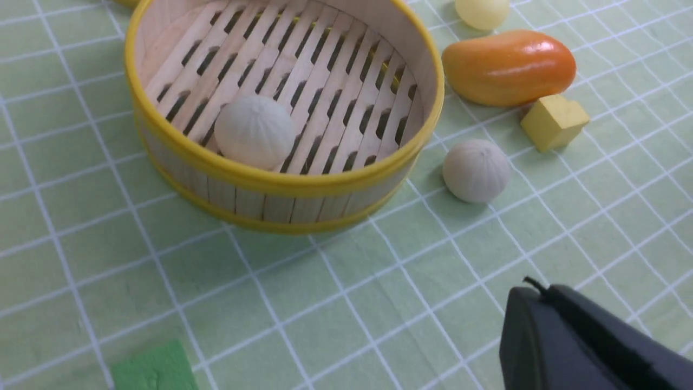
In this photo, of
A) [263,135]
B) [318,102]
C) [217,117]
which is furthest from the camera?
[318,102]

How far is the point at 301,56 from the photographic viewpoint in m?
0.383

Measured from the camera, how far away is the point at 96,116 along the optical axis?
349mm

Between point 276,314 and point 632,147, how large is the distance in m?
0.397

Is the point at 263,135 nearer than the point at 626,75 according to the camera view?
Yes

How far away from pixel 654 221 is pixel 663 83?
0.219 metres

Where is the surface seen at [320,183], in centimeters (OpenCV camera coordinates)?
(-1.7, -1.0, 28.6)

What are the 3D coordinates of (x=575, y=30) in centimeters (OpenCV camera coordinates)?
(26.8, -20.3, 58.4)

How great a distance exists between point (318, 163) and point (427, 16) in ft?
0.894

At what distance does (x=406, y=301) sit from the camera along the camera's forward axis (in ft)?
1.091

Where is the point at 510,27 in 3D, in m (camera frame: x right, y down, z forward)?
(0.181, -0.194, 0.551)

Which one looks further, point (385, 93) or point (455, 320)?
point (385, 93)

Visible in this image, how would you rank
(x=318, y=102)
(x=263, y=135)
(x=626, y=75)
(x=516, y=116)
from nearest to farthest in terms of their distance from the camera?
1. (x=263, y=135)
2. (x=318, y=102)
3. (x=516, y=116)
4. (x=626, y=75)

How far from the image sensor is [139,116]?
29.8 cm

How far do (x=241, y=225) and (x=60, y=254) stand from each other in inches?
4.19

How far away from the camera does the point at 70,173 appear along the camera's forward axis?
1.055 feet

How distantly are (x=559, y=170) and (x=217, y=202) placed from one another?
0.305 m

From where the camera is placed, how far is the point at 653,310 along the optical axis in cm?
38.4

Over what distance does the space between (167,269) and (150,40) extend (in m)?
0.158

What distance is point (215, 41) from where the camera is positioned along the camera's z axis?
36.8 centimetres

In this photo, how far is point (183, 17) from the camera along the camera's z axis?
0.368 m

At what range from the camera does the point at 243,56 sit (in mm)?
368
